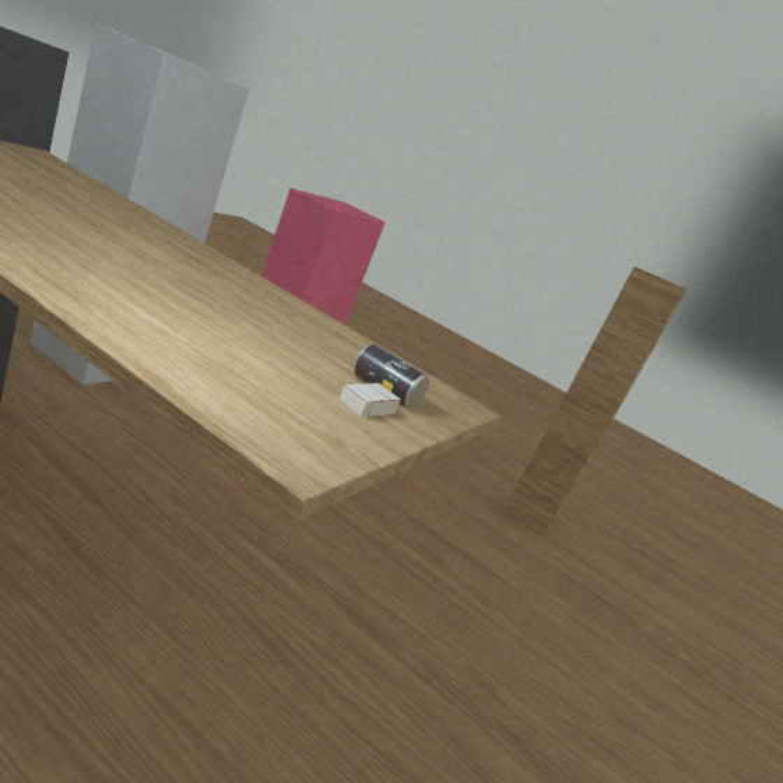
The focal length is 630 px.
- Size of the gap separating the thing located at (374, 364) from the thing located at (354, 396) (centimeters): 1.9
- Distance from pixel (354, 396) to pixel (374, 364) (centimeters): 11.9
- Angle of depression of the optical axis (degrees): 19
